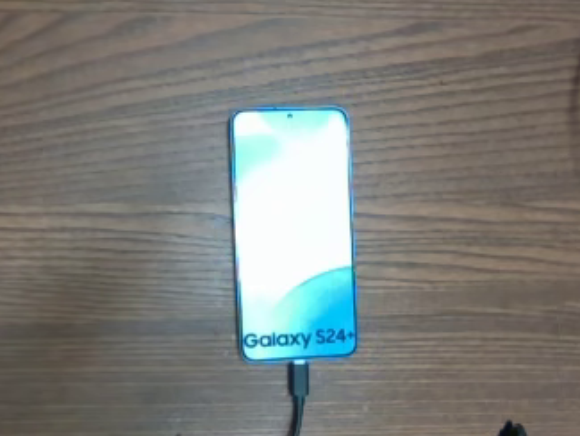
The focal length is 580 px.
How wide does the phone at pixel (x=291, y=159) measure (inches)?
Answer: Roughly 3.0 in.
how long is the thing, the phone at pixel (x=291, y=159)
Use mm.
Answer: Roughly 157 mm.
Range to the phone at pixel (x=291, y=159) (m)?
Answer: Roughly 0.363 m.
